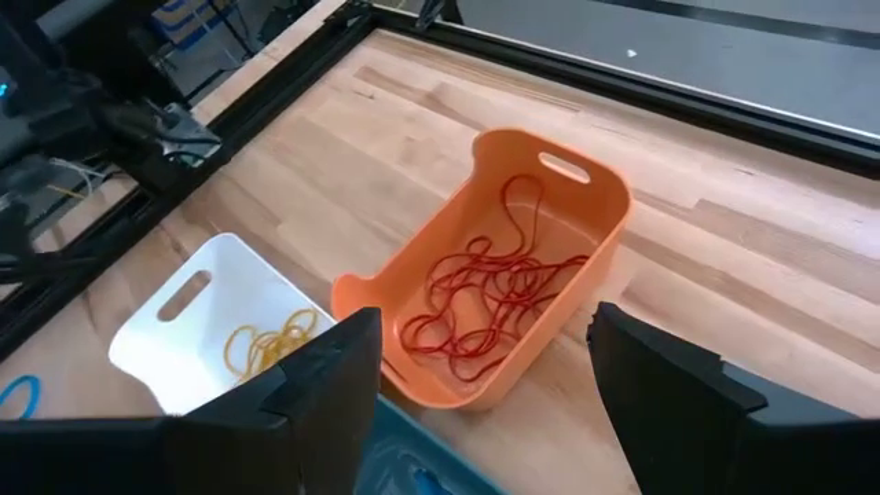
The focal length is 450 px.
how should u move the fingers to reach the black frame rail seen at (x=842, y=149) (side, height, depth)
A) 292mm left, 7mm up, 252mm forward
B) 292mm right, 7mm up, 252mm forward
B

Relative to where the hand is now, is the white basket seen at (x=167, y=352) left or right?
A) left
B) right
A

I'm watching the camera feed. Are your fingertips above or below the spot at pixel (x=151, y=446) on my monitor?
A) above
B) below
A

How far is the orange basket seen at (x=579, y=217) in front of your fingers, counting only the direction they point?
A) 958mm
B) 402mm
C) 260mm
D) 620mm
C

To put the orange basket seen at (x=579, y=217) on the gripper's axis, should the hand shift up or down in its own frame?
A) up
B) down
B

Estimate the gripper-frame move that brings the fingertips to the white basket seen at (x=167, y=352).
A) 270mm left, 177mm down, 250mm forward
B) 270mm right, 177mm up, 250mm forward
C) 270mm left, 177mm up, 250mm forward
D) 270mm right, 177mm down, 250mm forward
A

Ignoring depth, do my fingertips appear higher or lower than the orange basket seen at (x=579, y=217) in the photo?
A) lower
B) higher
A

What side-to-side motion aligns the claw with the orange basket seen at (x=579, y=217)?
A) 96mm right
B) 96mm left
A

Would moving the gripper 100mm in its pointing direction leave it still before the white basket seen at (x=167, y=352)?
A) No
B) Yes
B

